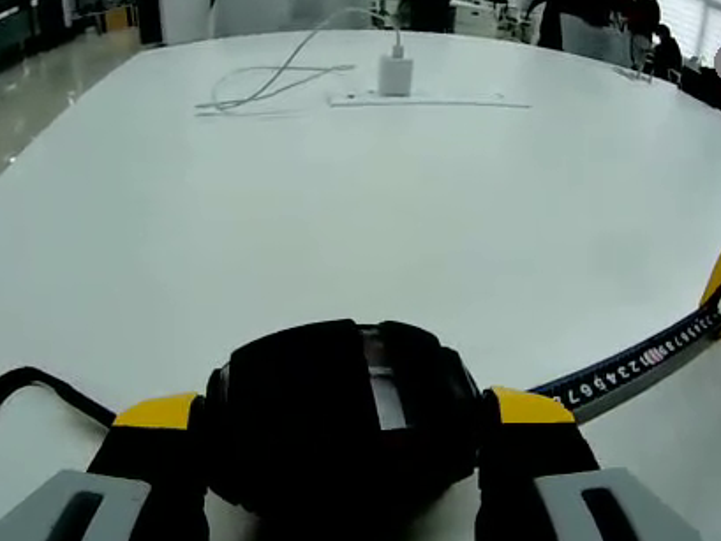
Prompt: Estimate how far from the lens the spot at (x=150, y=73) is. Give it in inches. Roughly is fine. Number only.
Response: 22

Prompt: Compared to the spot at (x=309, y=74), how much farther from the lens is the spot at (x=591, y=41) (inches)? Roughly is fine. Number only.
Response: 20

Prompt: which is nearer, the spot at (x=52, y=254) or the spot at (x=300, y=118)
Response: spot at (x=52, y=254)

